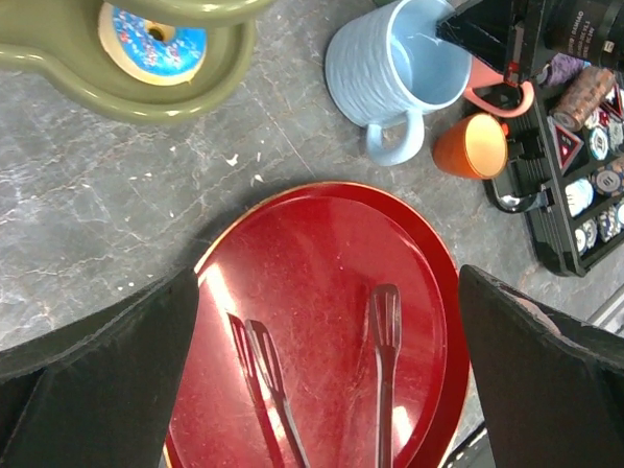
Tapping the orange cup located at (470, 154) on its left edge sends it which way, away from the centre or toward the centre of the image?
Away from the centre
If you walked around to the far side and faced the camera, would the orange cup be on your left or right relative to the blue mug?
Left
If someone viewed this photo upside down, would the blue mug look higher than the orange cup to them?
No
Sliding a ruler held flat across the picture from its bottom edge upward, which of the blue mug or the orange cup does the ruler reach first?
The orange cup
